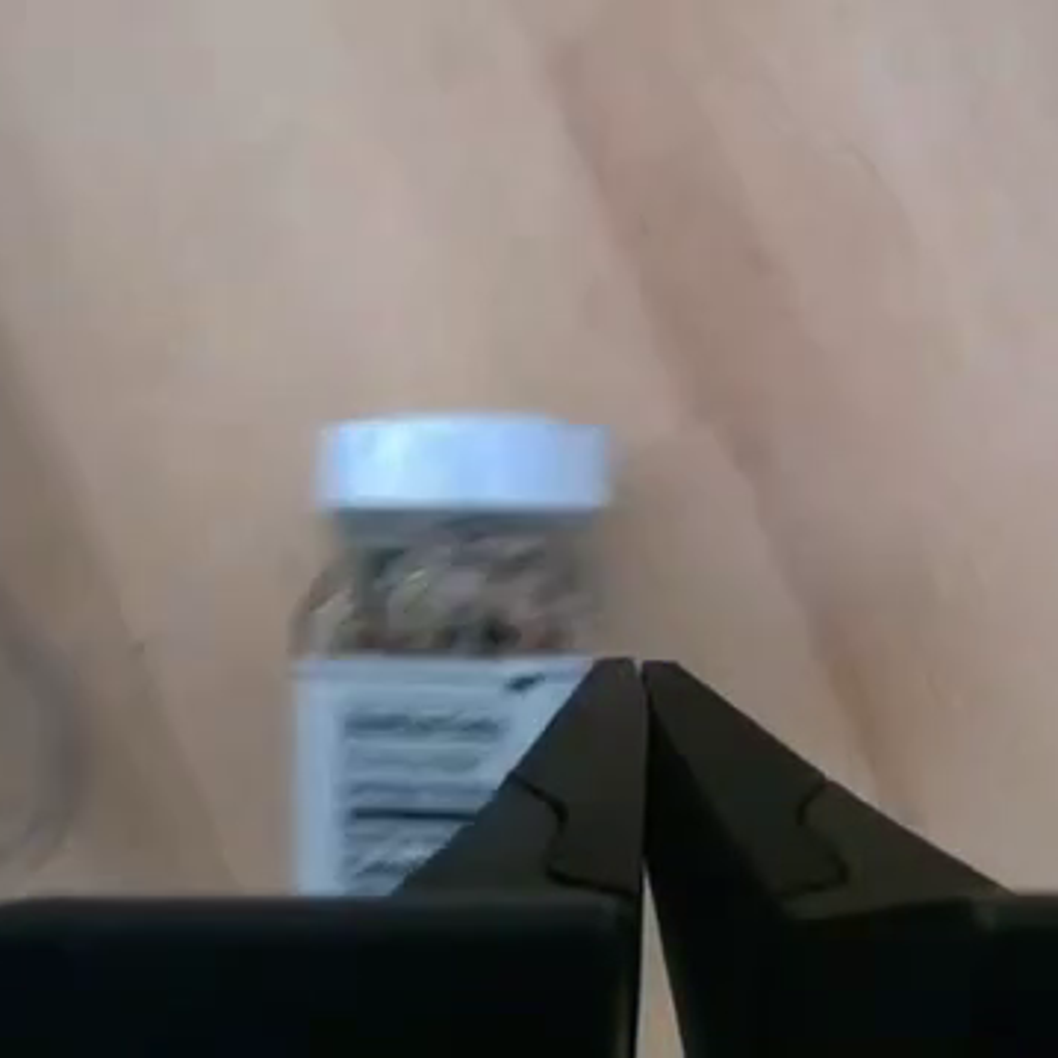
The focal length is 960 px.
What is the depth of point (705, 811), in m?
0.07
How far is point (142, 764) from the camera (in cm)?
17.2
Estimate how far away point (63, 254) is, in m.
0.17
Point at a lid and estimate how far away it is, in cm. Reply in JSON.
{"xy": [475, 461], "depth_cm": 12.3}
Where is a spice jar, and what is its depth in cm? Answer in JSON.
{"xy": [443, 620], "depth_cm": 12.3}
